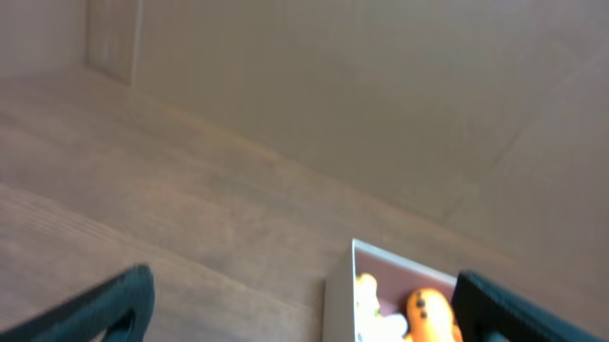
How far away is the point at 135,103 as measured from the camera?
0.658 meters

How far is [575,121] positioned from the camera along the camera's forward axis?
1.982ft

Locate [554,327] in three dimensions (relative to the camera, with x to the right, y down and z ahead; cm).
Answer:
(5.0, 3.1, 6.1)

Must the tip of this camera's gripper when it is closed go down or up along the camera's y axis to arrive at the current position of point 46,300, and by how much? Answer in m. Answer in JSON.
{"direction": "down", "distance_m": 0.095}

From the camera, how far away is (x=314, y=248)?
522mm

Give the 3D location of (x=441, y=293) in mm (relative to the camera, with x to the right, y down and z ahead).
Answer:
(202, 181, 458)

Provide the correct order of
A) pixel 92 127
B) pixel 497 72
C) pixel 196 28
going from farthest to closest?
1. pixel 196 28
2. pixel 497 72
3. pixel 92 127

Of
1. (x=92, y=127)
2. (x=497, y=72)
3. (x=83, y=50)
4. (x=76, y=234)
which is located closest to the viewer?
(x=76, y=234)

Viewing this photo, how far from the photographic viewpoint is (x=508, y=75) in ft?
1.906

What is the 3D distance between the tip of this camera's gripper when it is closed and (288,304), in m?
0.352

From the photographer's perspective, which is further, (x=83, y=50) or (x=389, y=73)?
(x=83, y=50)

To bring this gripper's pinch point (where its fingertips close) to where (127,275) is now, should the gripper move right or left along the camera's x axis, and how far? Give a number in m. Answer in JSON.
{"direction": "left", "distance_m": 0.047}

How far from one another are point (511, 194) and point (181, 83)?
786 mm

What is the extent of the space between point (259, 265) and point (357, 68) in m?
0.416

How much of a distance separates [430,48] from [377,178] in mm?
296

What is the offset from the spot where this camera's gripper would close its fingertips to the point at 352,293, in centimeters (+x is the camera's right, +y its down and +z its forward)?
(5.6, 10.7, 26.3)

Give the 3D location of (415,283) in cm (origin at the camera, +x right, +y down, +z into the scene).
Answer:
(16.3, 16.6, 45.7)

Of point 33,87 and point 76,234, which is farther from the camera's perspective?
point 33,87

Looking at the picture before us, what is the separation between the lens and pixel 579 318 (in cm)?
67.7

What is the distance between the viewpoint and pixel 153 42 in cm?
64.6

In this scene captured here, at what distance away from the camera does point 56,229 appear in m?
0.368

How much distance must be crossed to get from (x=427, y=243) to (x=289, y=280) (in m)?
0.367

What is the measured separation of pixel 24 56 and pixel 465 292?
77.9 centimetres

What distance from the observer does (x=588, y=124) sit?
1.980ft

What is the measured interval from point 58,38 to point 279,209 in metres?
0.559

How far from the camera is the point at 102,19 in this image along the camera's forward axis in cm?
64.0

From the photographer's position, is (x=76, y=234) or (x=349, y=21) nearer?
(x=76, y=234)
